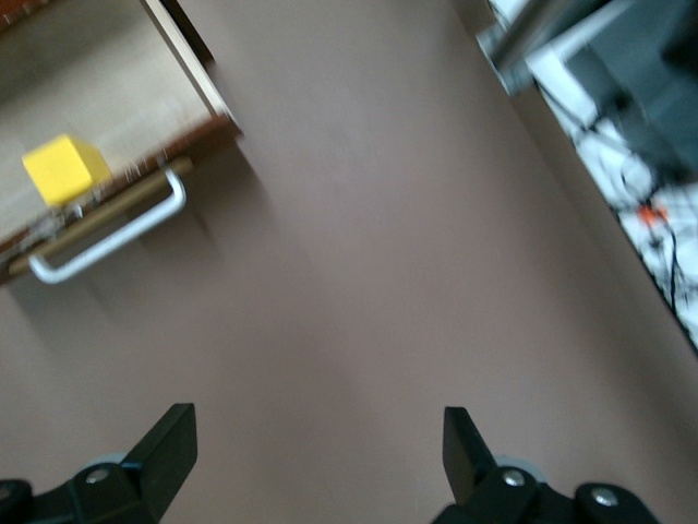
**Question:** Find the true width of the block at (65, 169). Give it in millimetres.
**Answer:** 64

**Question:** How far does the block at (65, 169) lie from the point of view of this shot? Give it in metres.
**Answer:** 0.370

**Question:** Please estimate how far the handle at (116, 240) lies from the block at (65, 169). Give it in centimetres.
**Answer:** 7.4

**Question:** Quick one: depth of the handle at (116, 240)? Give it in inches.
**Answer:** 15.8

